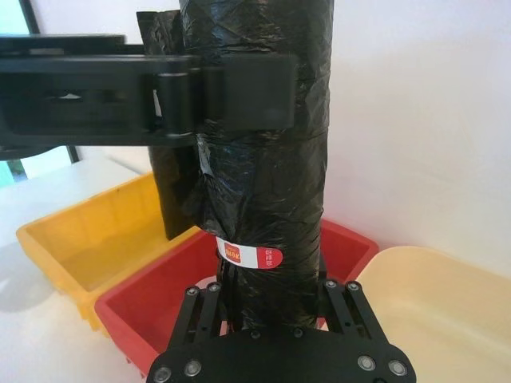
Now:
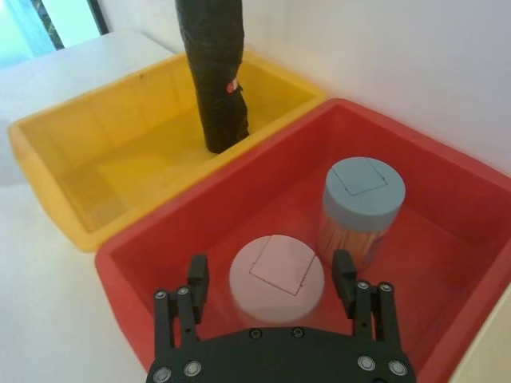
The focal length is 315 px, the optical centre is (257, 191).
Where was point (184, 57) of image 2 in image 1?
[149, 177]
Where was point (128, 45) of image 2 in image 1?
[99, 169]
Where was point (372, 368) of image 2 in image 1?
on the gripper
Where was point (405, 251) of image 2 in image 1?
hidden
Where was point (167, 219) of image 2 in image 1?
[145, 279]
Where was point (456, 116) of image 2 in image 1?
[327, 203]
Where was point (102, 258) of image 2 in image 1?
[101, 306]
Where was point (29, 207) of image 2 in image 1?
[17, 296]
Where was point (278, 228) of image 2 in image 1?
hidden
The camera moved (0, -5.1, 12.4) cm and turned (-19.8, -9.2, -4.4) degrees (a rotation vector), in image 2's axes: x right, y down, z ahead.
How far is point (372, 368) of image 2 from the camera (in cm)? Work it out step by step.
Match in image 1: it moves with the camera, so can't triangulate
Estimated depth ≈ 9.6 cm
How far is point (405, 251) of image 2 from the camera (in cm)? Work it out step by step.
Match in image 1: hidden, so can't triangulate
Estimated depth ≈ 25.5 cm
